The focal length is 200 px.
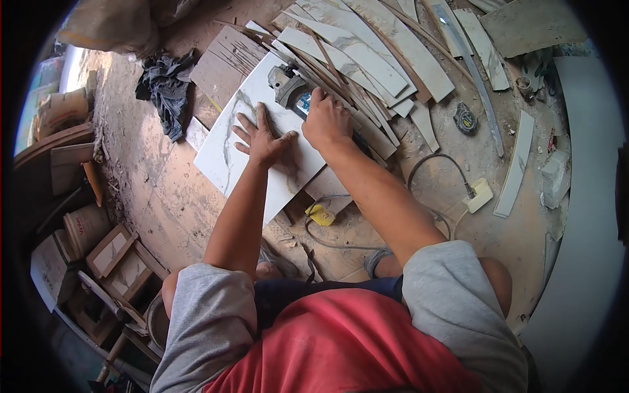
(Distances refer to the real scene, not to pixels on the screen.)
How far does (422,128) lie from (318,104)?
11.74 inches

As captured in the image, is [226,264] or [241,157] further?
[241,157]

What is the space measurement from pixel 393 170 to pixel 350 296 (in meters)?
0.389

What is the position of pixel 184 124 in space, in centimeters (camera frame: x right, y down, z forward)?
(-47.5, -24.1, 54.2)

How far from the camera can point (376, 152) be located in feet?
1.553

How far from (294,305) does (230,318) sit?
0.141 meters

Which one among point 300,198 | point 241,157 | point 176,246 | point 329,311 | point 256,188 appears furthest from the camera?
point 176,246

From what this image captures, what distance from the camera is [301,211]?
24.78 inches

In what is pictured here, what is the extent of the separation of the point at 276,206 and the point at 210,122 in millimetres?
356

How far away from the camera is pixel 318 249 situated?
2.215 ft

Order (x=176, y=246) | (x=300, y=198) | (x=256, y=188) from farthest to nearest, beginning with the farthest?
(x=176, y=246), (x=300, y=198), (x=256, y=188)

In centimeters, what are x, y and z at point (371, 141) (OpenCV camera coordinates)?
(12.1, -13.3, 48.3)

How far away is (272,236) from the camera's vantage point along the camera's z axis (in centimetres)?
67.7

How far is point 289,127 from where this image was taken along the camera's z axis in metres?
0.459

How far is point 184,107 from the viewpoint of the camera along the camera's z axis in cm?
50.7

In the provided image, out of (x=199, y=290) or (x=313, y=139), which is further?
(x=313, y=139)

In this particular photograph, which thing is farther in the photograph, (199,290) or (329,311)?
(329,311)

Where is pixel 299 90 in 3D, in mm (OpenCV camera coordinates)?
(-47, -205, 358)

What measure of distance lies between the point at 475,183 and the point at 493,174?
0.116m

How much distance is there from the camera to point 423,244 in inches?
10.05

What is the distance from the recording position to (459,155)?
0.511 metres

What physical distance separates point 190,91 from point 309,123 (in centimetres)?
47.8

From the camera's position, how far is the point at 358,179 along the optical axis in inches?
12.35
